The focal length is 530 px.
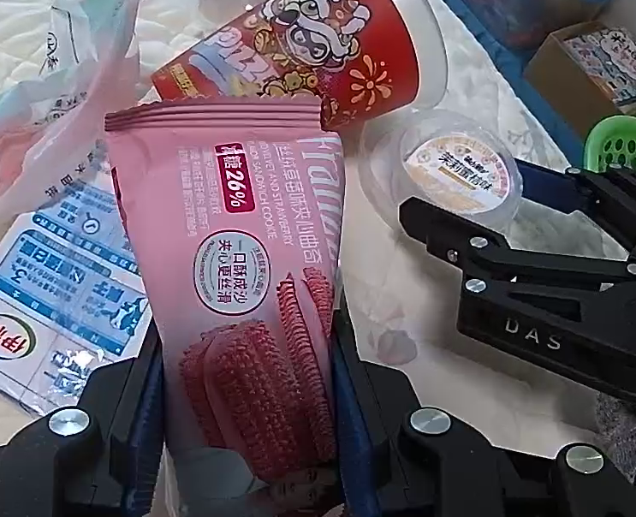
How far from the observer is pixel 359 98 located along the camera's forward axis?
21.2 centimetres

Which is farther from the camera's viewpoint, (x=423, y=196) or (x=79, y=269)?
(x=423, y=196)

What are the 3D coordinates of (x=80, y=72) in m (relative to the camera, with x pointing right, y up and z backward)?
(-0.084, 0.065, -0.165)

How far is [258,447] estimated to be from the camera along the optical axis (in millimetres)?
104

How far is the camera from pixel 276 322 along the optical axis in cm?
10.7

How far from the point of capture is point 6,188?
0.510ft

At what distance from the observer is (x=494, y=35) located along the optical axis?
94.3 centimetres

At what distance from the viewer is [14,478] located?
0.063 m

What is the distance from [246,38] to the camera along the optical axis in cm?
19.7

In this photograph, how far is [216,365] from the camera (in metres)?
0.102

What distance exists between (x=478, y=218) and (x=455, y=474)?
0.180m

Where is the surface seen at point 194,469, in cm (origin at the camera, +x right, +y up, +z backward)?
(-2.4, -4.5, -10.3)

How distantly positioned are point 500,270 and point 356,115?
9.1cm

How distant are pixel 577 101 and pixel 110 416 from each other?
0.953m

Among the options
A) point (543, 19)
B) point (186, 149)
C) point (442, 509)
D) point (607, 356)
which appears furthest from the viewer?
point (543, 19)

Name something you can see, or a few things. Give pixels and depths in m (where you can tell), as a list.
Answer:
- pink biscuit wrapper [237,227]: 0.114 m
- crumpled clear plastic bag [40,141]

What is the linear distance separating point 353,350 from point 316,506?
0.036m

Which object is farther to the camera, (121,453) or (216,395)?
(216,395)
